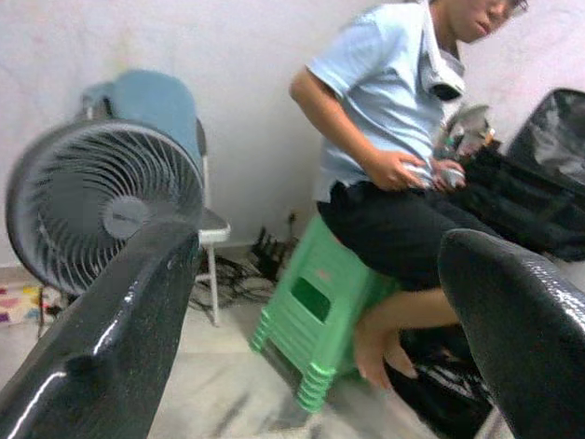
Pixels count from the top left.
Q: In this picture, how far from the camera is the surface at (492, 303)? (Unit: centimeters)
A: roughly 7.9 cm
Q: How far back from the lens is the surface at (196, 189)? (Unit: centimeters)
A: roughly 58.7 cm
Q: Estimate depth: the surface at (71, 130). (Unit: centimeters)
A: roughly 47.2 cm
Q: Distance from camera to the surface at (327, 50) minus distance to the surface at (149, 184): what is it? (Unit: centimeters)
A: roughly 40.1 cm
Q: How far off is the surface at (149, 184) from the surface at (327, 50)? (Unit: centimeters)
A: roughly 61.8 cm
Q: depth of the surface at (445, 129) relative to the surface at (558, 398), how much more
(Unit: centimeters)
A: roughly 150.5 cm
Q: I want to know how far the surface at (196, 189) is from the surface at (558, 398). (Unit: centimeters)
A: roughly 56.4 cm
